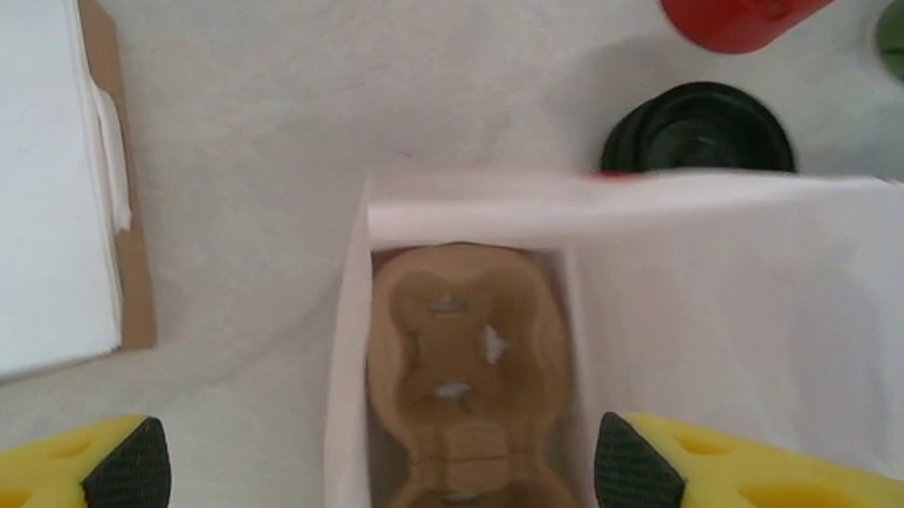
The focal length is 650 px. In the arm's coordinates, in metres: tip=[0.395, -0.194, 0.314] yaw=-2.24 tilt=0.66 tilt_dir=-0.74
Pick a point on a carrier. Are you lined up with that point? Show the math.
Carrier: pixel (467, 368)
Spot straight below the gripper: (353, 366)
Offset right in the picture ≈ 0.065 m
Offset up in the picture ≈ -0.002 m
Picture right, in the arm's axes = (cos(yaw), sin(yaw)) = (cos(-2.24), sin(-2.24)) = (-0.620, -0.784)
Picture up, in the arm's axes = (-sin(yaw), cos(yaw)) = (0.784, -0.620)
Move = offset right · picture right + offset up · picture up = 0.065 · (-0.620, -0.784) + (-0.002) · (0.784, -0.620) = (-0.042, -0.050) m
Target = tip + move = (0.395, -0.194) + (-0.042, -0.050) = (0.353, -0.244) m
Length of the move = √((-0.042)² + (-0.050)²) = 0.065 m
Lined up (within 0.02 m)? 0.065 ≥ 0.02, so no
